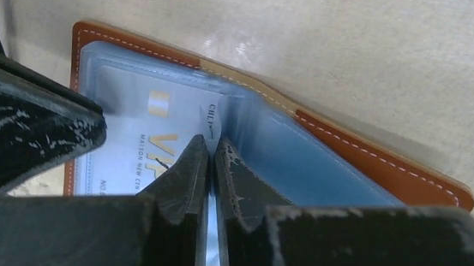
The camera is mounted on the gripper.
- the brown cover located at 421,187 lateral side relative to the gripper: Right
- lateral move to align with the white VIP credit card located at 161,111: Left 2.0 cm
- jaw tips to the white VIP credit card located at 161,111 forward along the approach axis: 1.1 cm
